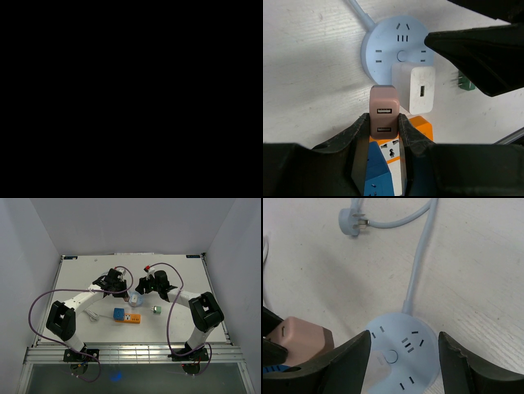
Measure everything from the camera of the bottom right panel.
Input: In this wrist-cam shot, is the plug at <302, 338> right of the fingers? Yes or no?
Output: no
